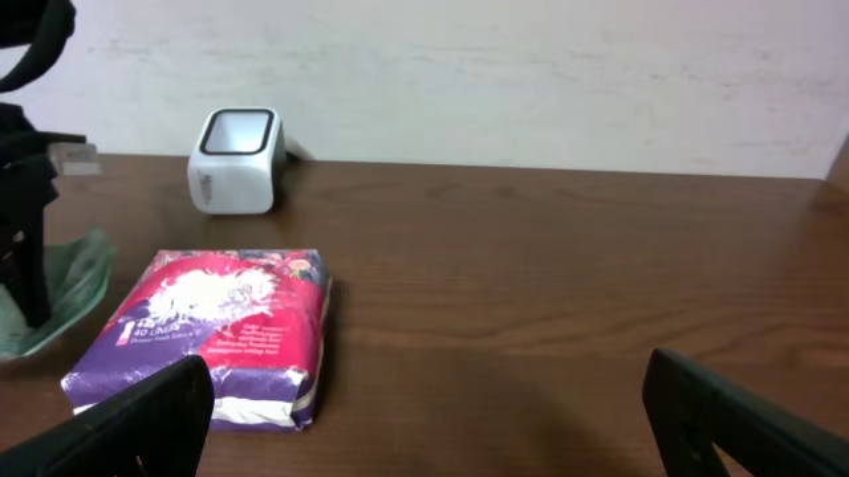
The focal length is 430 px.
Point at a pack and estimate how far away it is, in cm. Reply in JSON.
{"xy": [214, 333], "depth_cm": 24.3}
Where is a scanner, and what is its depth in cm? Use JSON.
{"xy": [240, 158], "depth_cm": 45.1}
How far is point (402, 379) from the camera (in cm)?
29.3
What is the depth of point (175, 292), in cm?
27.2
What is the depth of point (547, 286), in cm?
38.4
